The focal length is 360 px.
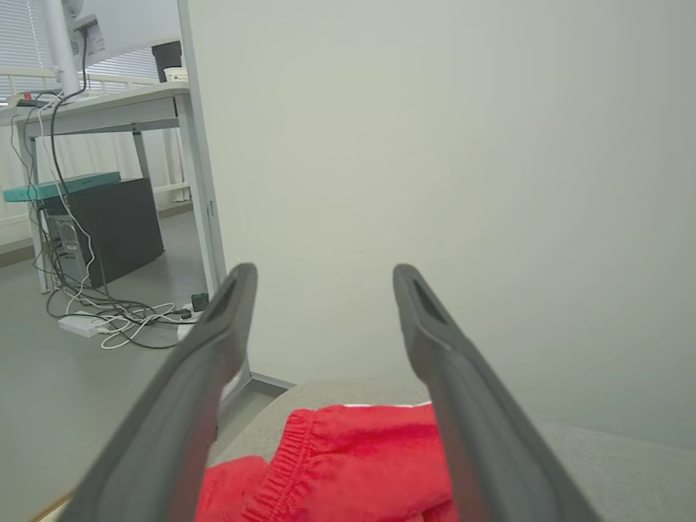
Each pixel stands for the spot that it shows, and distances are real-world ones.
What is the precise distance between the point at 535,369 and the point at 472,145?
1.239 feet

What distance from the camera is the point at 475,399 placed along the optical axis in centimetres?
6.6

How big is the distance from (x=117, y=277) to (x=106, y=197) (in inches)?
14.88

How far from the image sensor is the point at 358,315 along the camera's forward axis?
702 mm

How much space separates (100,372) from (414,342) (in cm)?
125.8

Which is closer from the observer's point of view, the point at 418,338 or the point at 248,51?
the point at 418,338

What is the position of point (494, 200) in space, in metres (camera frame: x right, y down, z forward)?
(0.220, -0.091, 0.538)

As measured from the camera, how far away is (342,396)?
0.413 meters

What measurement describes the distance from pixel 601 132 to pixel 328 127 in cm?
39.5

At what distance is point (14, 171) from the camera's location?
1933 mm

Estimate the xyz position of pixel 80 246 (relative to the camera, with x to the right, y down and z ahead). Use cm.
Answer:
(-114.9, -6.2, 145.5)

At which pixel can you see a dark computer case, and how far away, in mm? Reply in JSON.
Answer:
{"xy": [108, 225], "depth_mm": 1572}

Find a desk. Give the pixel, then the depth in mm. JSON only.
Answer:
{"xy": [101, 102], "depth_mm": 905}

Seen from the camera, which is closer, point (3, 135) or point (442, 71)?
point (442, 71)

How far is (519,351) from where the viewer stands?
0.597 meters

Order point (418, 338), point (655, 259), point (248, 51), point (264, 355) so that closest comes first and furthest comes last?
1. point (418, 338)
2. point (655, 259)
3. point (248, 51)
4. point (264, 355)

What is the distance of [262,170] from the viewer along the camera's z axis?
2.237 ft

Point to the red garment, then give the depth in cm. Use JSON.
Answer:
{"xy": [362, 457], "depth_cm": 19.1}

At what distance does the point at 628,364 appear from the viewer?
53.7 cm

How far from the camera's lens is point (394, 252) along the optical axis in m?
0.628
